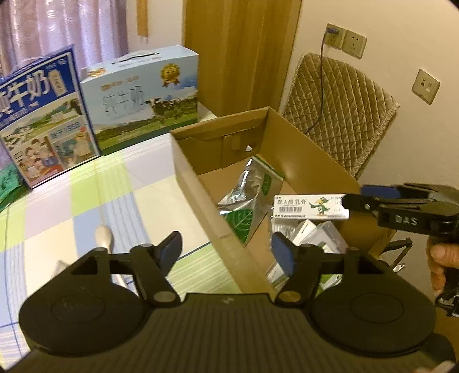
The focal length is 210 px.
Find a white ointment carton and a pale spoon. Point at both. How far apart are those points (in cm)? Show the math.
White ointment carton: pixel (311, 207), depth ~ 31.8 cm
Pale spoon: pixel (103, 235), depth ~ 32.5 cm
Offset across the image ~ 35.5 cm
Depth offset = 32.5 - 31.8 = 0.7 cm
Straight-line distance = sqrt(offset across the image**2 + depth offset**2) = sqrt(35.5**2 + 0.7**2) = 35.5 cm
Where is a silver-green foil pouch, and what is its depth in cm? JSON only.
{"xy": [247, 198], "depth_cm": 36.4}
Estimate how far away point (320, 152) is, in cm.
33.7
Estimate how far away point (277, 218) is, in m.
0.351
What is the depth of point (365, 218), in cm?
29.1
